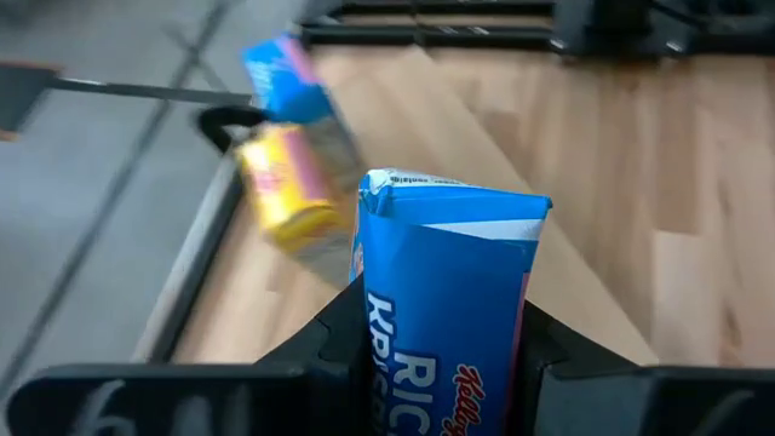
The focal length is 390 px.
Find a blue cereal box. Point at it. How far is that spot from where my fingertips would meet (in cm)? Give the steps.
Where the fingertips would meet: at (426, 289), depth: about 11.0 cm
Blue cereal box: at (445, 241), depth: about 6.4 cm
Ahead = object depth - fingertip depth = 6.4 - 11.0 = -4.6 cm
Right of the fingertips: about -0.1 cm
Down from the fingertips: about -1.6 cm
Distance = sqrt(ahead^2 + right^2 + down^2) = sqrt((-4.6)^2 + (-0.1)^2 + (-1.6)^2) = 4.9 cm
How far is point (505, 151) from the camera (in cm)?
38.3
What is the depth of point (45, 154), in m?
1.74
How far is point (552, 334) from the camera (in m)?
0.07
